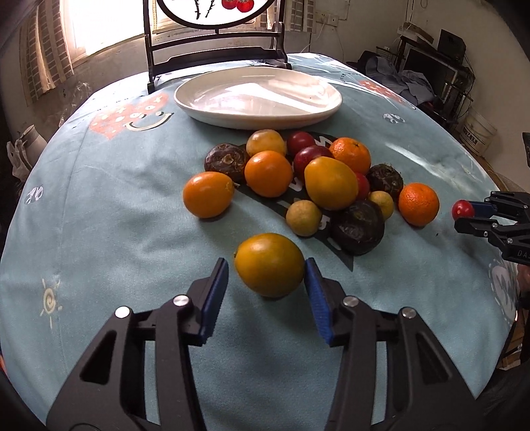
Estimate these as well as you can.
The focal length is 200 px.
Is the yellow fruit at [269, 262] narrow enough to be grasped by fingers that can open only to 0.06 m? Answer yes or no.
Yes
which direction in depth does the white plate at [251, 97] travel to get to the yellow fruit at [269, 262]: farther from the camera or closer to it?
Closer
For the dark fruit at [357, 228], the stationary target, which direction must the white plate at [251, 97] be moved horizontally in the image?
Right
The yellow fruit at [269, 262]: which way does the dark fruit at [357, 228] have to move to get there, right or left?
Left
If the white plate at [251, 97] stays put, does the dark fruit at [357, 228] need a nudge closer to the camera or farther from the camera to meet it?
Farther
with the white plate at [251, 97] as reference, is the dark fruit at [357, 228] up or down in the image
Down
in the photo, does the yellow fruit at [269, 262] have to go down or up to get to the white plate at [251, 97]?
Up
